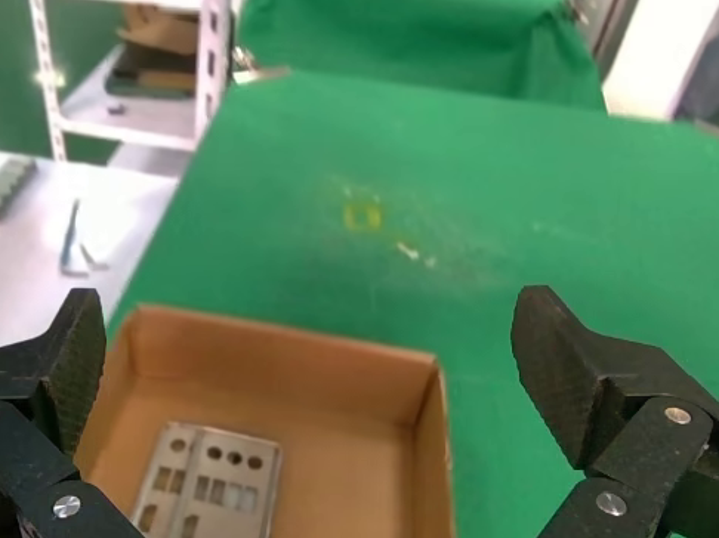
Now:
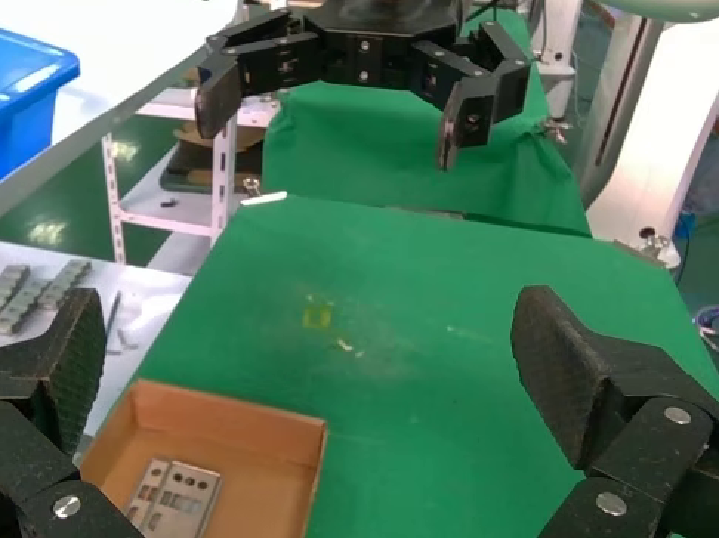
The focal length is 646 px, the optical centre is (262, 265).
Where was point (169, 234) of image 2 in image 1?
[123, 143]
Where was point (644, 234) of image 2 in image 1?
hidden
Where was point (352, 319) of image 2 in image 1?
[410, 218]
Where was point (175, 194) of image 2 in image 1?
[124, 99]
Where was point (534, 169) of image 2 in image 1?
[551, 58]
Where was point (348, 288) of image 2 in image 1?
[394, 179]
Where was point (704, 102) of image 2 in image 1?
out of view
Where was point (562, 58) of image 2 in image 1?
out of view
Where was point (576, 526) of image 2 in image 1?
on the gripper
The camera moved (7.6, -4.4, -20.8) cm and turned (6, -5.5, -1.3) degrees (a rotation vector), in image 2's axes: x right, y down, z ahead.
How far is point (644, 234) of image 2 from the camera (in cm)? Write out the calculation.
Match in image 1: hidden, so can't triangulate
Depth ≈ 187.1 cm
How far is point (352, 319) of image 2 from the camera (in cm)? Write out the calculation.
Match in image 1: (410, 218)
Lens distortion: small
With the camera's turn undone = (410, 218) rotated by (-6, 5.5, 1.3) degrees = (477, 290)
Shift in x = 477 - 352 = 125 px
Pixels from centre = 477 - 262 = 215 px
Depth = (focal length × move right - pixels from centre × move ahead) / shift = (646 × 7.6 - 215 × (-20.8)) / 125 = (4909.6 - (-4472)) / 125 = 9381.6 / 125 = 75.1 cm
